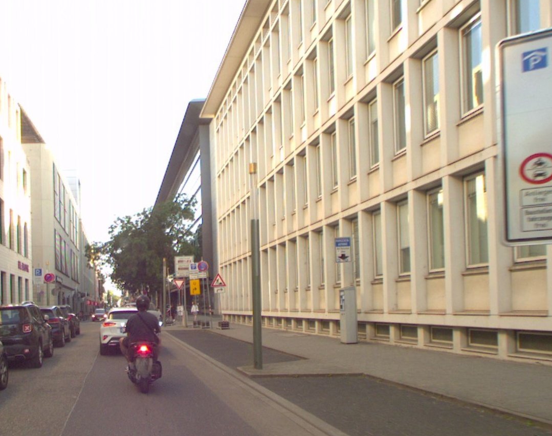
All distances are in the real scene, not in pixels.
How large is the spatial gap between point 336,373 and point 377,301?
580cm

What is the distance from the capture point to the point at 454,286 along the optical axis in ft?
40.2

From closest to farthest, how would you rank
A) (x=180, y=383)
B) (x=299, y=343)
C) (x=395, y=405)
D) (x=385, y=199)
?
(x=395, y=405), (x=180, y=383), (x=385, y=199), (x=299, y=343)

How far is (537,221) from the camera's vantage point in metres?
4.67

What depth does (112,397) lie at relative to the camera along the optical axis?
7587mm

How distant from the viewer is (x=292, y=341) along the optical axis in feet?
55.8

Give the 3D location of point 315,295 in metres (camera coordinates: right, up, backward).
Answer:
(1.34, -2.87, -19.53)

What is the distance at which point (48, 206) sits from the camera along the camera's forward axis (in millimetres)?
46235

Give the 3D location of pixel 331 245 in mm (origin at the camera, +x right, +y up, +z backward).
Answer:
(1708, -981, -18362)

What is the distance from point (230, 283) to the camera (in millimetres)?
33091

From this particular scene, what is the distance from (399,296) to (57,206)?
44.8m

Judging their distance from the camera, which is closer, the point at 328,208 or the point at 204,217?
the point at 328,208

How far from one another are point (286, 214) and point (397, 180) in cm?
809

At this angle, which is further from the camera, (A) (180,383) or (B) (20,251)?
(B) (20,251)

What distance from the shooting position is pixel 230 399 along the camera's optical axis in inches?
311

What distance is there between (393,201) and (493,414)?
8.70m

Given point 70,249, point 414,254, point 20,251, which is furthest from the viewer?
point 70,249

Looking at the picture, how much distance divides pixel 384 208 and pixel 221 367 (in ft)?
20.8

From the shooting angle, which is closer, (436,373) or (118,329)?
(436,373)

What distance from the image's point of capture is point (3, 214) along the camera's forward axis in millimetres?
26179

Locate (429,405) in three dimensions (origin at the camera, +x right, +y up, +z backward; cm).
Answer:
(204, -256, -740)

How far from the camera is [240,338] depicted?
19.3 m

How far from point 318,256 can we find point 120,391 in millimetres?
12427
